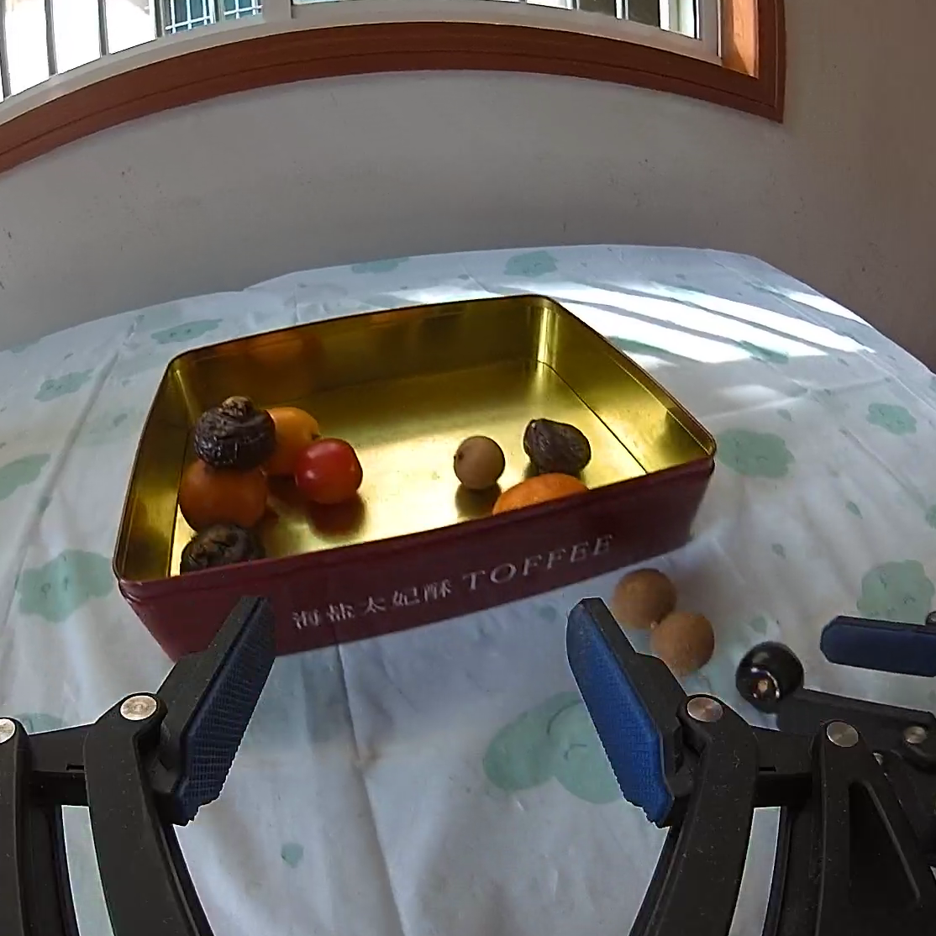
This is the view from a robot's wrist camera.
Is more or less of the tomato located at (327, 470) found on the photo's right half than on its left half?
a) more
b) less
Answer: b) less
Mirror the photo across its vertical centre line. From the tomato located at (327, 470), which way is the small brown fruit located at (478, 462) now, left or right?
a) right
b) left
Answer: b) left
